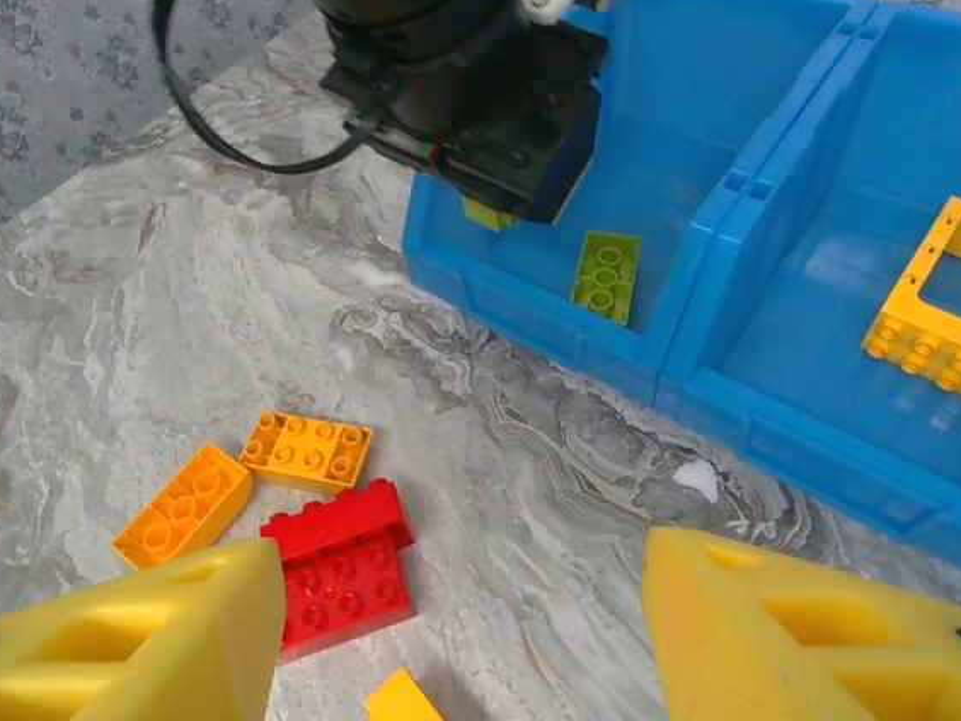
**Question:** To slide the yellow brick at [299, 452] toward the centre of the photo, which side of it should you push on, right or left?
(A) right
(B) left
**Answer:** B

**Question:** Suppose the yellow brick at [299, 452] gets nudged to the right in the picture; would it end up more centred?
(A) yes
(B) no
**Answer:** A

**Question:** In the camera image, with column numbers increasing leftward, does the green brick at [609, 256] have a smaller or larger column number than the gripper?
(A) larger
(B) smaller
**Answer:** B

